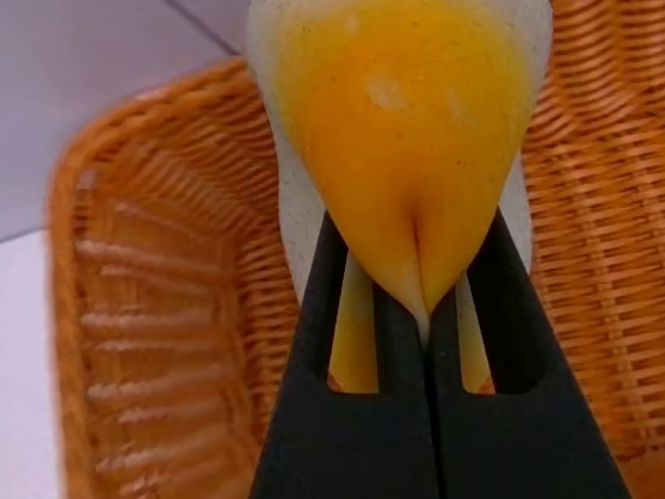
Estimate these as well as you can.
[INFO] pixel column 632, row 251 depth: 28.9 cm
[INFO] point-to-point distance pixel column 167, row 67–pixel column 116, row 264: 7.9 cm
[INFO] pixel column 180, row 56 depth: 26.8 cm
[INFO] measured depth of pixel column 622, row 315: 28.6 cm
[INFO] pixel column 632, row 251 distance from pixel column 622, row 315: 2.4 cm
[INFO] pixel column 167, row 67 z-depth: 27.2 cm
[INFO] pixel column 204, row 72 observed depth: 27.6 cm
